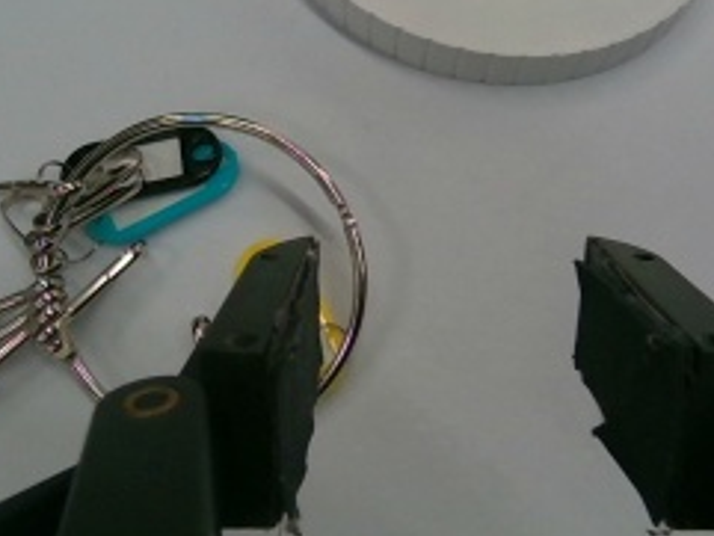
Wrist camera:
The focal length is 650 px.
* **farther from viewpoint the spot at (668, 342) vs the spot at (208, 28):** spot at (208, 28)
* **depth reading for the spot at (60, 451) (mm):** 177
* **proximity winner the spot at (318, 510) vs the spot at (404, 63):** spot at (318, 510)
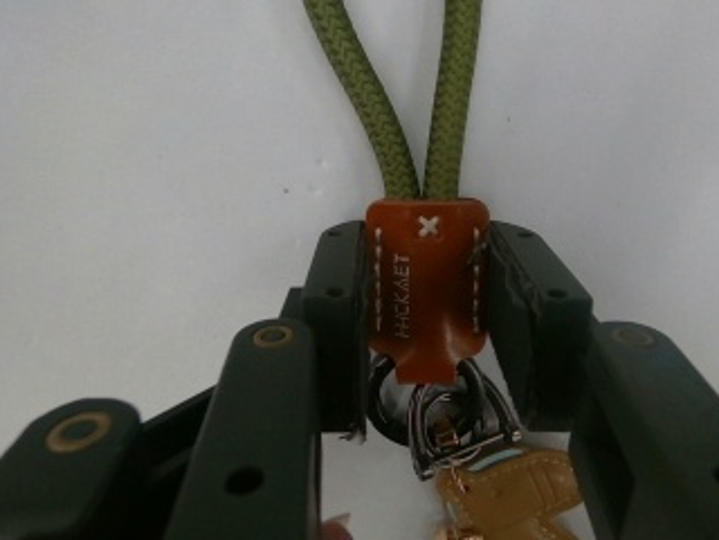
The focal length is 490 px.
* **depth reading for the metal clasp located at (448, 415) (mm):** 111
